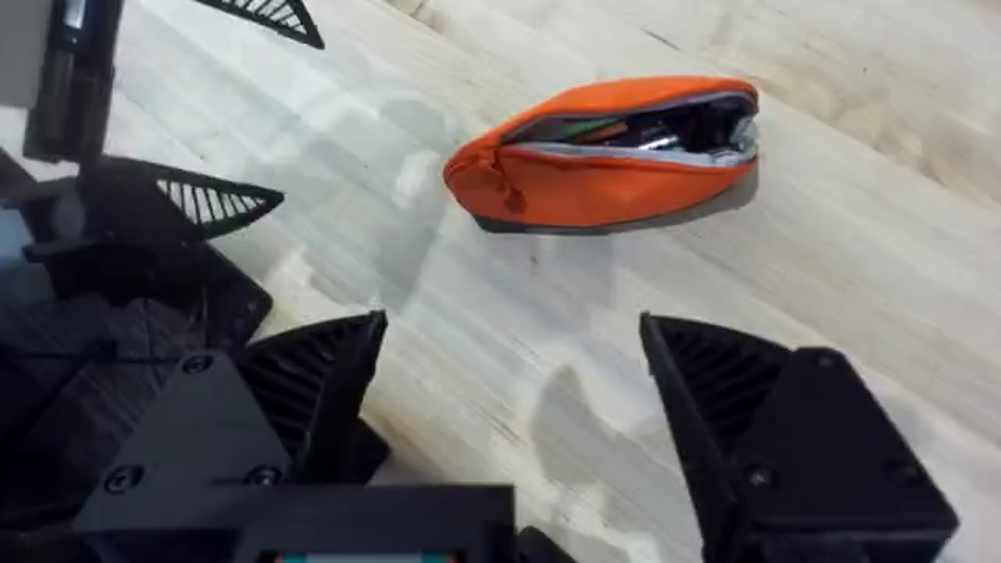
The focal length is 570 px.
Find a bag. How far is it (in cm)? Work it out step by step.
Pixel: (602, 155)
Edge pixels: (594, 84), (612, 227)
Apparent size = √((612 - 594)² + (227 - 84)²) = 144 px
True size ≈ 10.4 cm
Distance from the camera = focal length · true size / apparent size = 570 · 10.4 / 144 = 41.2 cm
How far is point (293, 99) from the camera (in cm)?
55.6
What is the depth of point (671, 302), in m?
0.44
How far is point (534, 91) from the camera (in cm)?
49.6
